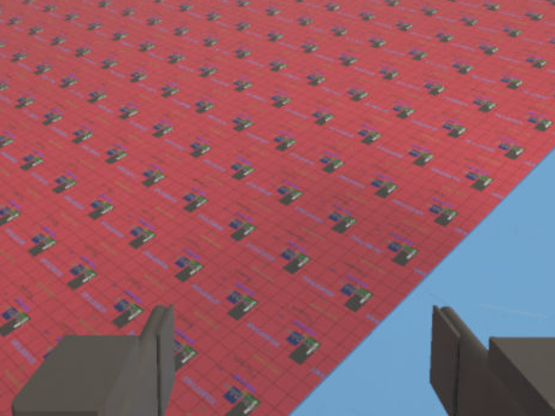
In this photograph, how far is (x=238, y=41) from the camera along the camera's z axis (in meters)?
2.329

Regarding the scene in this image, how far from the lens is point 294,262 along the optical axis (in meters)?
1.426

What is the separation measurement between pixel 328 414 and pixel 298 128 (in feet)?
5.245

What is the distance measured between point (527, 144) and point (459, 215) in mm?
363

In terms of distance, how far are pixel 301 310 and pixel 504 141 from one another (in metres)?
0.789

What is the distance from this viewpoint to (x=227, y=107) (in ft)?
6.443

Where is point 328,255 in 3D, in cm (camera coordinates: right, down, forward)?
(11.2, 10.2, 143.7)

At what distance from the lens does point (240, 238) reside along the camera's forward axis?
1.498m

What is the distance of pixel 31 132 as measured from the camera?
6.319 ft

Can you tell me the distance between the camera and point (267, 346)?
4.110 ft

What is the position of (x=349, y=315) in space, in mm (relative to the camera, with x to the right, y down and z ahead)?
(141, 211, 1301)

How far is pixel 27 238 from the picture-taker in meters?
1.546

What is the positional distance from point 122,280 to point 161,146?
521 mm

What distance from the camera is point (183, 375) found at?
1213 mm

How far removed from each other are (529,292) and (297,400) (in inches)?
34.85

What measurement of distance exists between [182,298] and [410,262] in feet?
1.597

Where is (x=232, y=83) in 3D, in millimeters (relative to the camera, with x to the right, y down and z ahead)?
(-145, -398, 2082)

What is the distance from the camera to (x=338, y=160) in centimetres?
171.1
